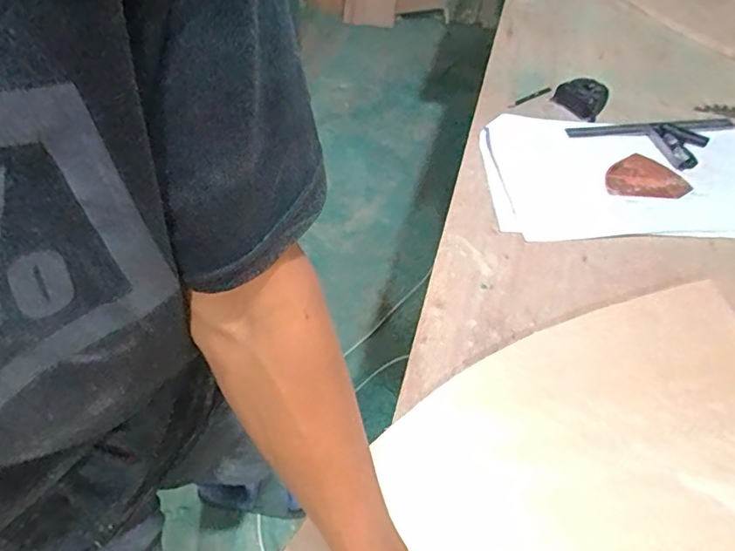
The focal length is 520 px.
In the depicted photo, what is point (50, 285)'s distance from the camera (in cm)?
21.2

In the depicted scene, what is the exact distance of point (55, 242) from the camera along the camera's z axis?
0.659 ft

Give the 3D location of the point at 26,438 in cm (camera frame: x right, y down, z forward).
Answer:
(-17.2, 8.2, 26.2)

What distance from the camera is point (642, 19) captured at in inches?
43.30

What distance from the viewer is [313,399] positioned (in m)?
0.29

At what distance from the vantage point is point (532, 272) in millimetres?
660

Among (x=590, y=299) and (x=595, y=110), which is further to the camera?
(x=595, y=110)

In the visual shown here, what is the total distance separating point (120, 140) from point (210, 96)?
37 millimetres

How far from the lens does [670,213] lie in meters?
0.71

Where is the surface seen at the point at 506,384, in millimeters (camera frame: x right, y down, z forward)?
(145, 113, 538)

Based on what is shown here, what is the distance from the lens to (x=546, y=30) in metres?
1.00

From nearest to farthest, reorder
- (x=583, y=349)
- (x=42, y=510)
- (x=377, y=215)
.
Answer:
1. (x=42, y=510)
2. (x=583, y=349)
3. (x=377, y=215)

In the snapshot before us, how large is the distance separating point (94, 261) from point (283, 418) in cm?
13.9

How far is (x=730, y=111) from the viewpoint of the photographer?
2.691ft

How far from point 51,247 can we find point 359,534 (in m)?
0.26

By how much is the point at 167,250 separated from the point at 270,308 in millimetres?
66

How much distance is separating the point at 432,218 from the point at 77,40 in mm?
1711

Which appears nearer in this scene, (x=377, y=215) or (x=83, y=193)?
(x=83, y=193)

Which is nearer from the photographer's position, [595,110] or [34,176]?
[34,176]

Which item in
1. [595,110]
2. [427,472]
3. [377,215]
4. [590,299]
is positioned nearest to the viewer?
[427,472]

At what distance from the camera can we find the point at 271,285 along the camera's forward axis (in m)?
0.27

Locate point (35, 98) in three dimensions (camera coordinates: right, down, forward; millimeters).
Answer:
(-105, -56, 163)

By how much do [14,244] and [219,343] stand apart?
0.11m
